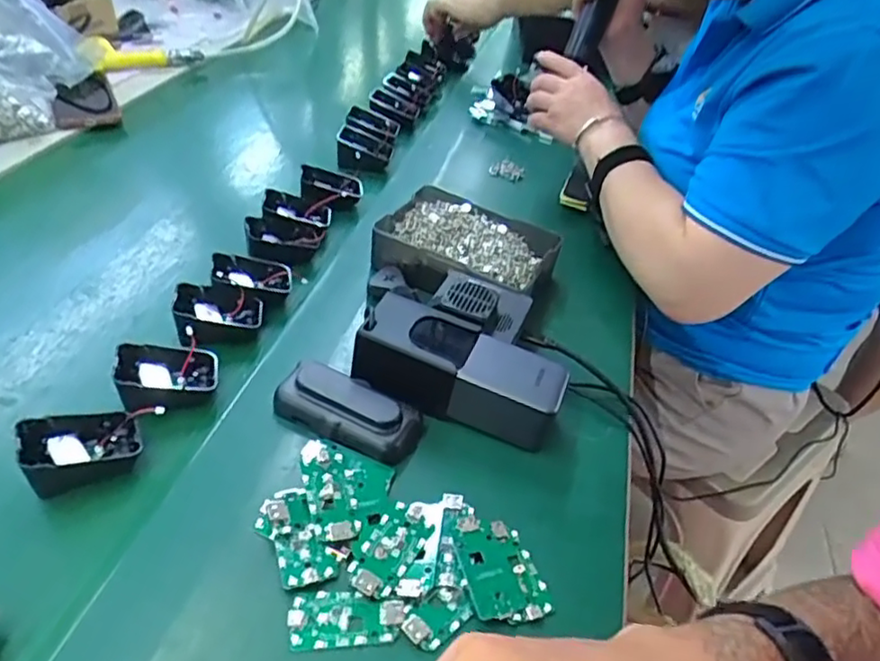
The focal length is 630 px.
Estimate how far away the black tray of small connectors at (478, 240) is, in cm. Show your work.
Edge pixels: (379, 220), (548, 283)
True size ≈ 17.6 cm
Size in pixels = sqrt((548 - 379)^2 + (283 - 220)^2) = 180 px
Distance = focal length * true size / size in pixels = 630 * 17.6 / 180 = 61.6 cm
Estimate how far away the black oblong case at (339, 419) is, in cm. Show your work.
Edge pixels: (281, 382), (416, 446)
True size ≈ 10.9 cm
Size in pixels = sqrt((416 - 281)^2 + (446 - 382)^2) = 149 px
Distance = focal length * true size / size in pixels = 630 * 10.9 / 149 = 46.1 cm
